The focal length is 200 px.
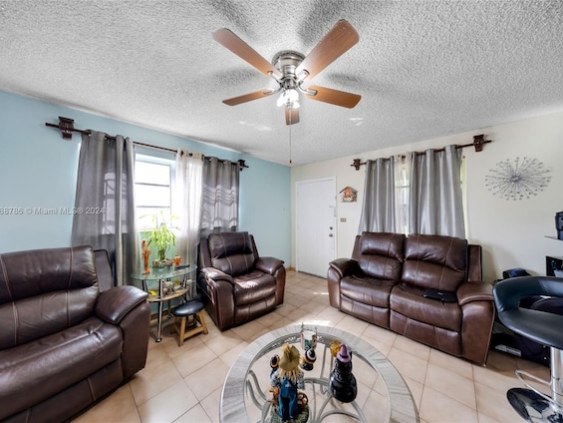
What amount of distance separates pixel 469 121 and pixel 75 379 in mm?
4177

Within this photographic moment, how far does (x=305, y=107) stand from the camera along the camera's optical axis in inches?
80.6

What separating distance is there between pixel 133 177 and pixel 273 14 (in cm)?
232

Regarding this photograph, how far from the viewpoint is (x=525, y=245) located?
2073 millimetres

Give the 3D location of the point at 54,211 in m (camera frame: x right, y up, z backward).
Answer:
(-2.25, 0.00, -2.21)

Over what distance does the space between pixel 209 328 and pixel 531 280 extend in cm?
302

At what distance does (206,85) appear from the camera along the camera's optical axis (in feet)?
5.78

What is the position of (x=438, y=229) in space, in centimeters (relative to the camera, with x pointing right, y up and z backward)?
(222, -26, -261)

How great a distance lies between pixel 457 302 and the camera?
179 centimetres

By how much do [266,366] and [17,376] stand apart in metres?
1.50

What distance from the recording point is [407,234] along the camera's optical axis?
2848 mm

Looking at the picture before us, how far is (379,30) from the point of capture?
3.71 ft

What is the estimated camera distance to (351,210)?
3.61 metres

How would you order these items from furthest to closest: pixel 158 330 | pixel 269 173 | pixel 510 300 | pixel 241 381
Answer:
pixel 269 173 > pixel 158 330 > pixel 510 300 > pixel 241 381

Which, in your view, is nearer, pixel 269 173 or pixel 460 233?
pixel 460 233

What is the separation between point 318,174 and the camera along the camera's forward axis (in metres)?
4.13

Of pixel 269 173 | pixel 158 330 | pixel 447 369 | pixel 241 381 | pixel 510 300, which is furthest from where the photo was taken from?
pixel 269 173

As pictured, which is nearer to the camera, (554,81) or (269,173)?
(554,81)

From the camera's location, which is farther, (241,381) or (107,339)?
(107,339)

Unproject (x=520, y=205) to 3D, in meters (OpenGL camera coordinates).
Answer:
(2.82, 0.08, -2.11)

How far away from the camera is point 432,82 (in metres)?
1.55

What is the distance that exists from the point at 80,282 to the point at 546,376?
4.05 m

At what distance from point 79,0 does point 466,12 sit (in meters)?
2.01
